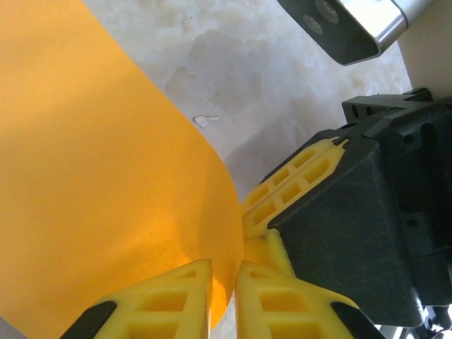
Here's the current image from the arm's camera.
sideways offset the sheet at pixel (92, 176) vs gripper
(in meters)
Left 0.055 m.
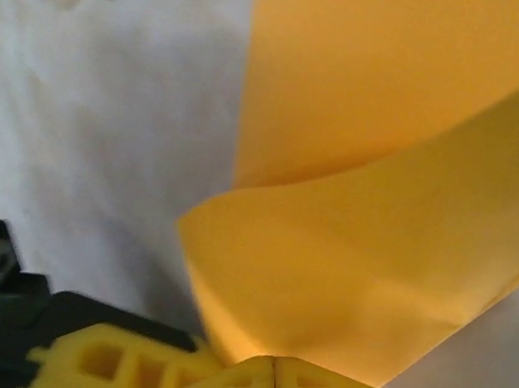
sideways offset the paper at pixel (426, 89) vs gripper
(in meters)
Right 0.024 m.
